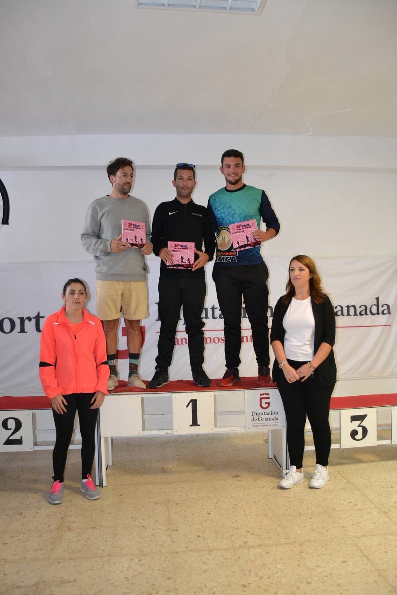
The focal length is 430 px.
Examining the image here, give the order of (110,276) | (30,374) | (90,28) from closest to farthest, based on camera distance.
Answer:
(90,28), (110,276), (30,374)

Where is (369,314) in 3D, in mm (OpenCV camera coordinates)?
(1699, 169, 4305)

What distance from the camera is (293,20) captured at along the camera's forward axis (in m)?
2.41

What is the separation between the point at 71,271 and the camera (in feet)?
13.2

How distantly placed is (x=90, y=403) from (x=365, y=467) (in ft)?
6.90

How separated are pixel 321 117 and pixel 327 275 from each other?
4.81ft

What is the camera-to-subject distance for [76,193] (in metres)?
4.13

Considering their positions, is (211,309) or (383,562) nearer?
(383,562)

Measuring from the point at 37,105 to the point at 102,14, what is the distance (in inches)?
49.3

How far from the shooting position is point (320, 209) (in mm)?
4379

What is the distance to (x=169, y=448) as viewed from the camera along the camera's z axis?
386 cm

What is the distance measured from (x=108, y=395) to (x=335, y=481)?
5.52 ft

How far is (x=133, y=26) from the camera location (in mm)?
2441

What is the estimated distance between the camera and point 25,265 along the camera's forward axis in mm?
3975

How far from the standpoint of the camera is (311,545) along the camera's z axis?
2184mm

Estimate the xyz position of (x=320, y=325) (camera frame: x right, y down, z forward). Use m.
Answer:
(0.79, 0.18, 2.79)

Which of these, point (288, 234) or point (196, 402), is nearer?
point (196, 402)

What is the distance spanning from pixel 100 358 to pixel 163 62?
6.44 ft

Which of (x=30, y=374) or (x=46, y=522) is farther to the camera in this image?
(x=30, y=374)

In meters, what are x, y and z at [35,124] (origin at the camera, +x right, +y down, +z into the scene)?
(-1.38, -1.48, 3.69)

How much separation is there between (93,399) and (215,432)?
35.4 inches

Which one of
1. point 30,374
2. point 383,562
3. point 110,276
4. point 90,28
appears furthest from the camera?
point 30,374

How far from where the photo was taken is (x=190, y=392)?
3025 millimetres
